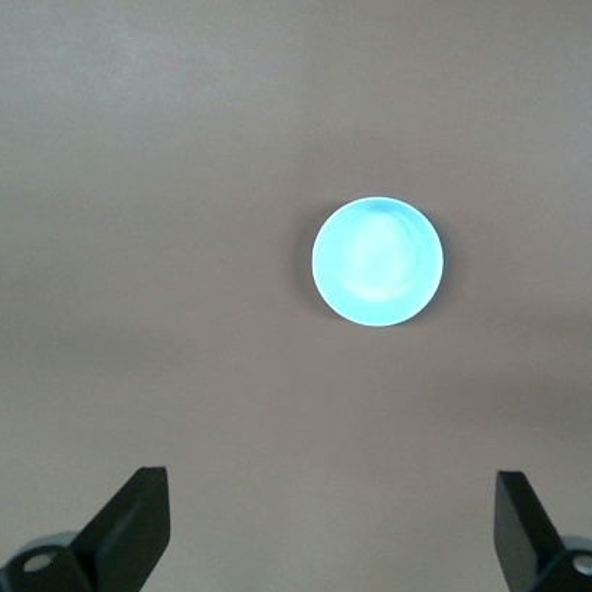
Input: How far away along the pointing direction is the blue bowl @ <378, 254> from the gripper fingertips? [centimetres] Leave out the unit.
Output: 38.5
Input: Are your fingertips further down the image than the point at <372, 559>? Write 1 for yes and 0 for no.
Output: 0
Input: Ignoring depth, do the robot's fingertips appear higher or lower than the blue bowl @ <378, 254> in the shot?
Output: lower
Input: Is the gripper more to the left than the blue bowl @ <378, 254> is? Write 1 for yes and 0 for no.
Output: 1
